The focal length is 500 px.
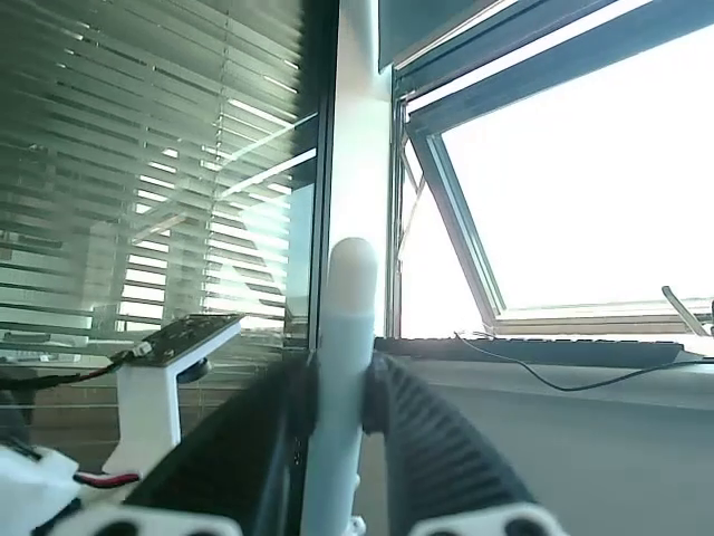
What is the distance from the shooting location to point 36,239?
2.180 feet

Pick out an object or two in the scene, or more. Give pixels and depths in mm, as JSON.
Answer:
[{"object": "pen", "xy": [340, 336], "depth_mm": 119}]

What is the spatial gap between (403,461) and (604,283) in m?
0.868

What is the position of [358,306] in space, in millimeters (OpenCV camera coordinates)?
(-3, 9, 117)

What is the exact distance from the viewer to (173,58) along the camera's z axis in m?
0.807

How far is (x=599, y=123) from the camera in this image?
33.09 inches

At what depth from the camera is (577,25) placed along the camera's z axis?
0.799 meters

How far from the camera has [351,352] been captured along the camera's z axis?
0.393 ft

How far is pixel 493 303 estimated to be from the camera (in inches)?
39.87

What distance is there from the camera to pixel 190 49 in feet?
2.707

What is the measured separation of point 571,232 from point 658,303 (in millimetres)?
182

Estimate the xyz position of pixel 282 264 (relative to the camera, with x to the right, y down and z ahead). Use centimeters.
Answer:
(-15.5, -0.8, 88.2)

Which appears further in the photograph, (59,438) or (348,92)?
(348,92)

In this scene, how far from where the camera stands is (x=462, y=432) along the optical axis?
0.097 m

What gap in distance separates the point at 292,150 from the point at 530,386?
0.604 meters

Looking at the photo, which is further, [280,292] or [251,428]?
[280,292]

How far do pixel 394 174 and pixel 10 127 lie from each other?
62.6cm
